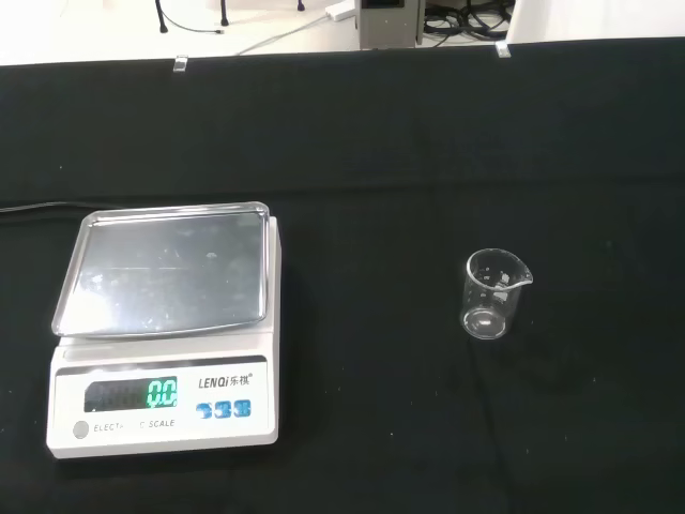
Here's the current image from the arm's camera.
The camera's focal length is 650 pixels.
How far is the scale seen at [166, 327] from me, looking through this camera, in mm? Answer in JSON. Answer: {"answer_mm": 567}
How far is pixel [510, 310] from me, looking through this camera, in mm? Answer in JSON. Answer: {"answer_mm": 608}
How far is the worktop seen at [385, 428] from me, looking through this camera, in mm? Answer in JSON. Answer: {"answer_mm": 572}
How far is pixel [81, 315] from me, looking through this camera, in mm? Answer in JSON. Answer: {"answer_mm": 574}
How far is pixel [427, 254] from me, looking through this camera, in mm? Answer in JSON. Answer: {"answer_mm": 721}
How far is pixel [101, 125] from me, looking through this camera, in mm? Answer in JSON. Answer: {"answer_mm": 897}
